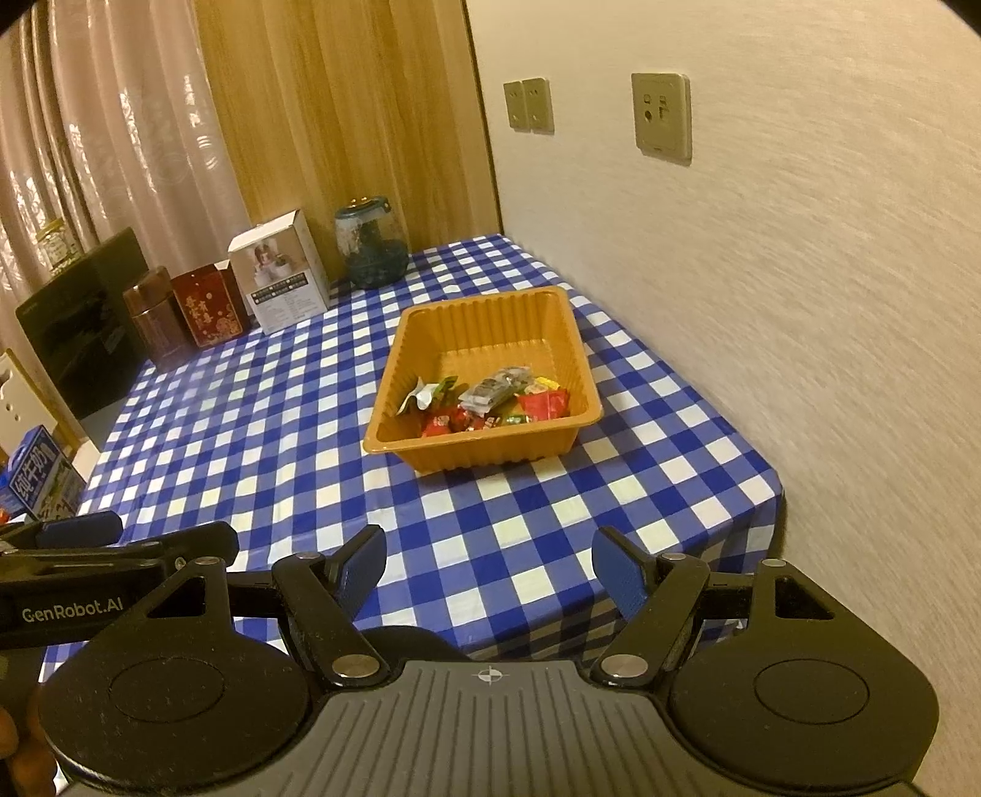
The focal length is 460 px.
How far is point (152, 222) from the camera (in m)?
1.282
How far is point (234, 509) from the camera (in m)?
0.460
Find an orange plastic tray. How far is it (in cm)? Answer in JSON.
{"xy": [475, 336], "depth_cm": 60.2}
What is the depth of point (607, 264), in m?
0.583
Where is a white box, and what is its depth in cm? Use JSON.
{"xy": [277, 266], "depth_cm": 71.3}
